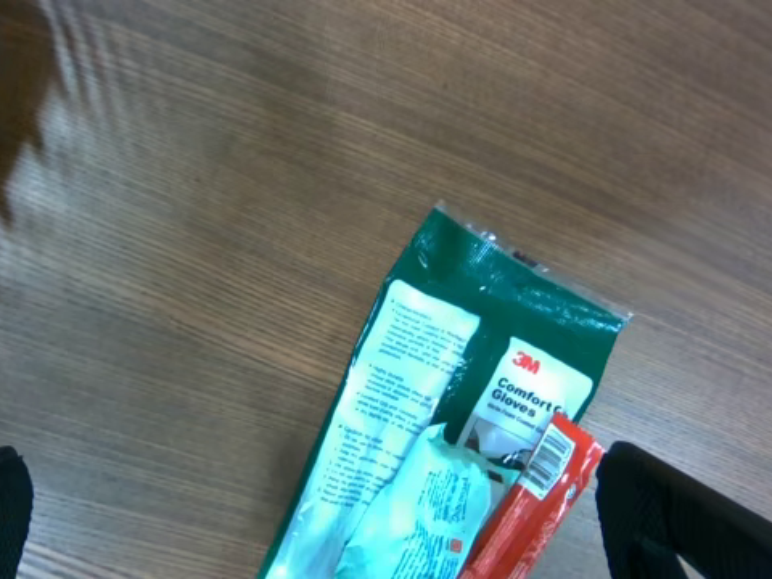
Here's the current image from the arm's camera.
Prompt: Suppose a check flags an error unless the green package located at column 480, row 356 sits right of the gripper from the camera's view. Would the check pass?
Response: yes

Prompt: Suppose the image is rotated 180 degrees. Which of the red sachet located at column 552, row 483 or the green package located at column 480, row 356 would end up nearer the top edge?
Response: the red sachet

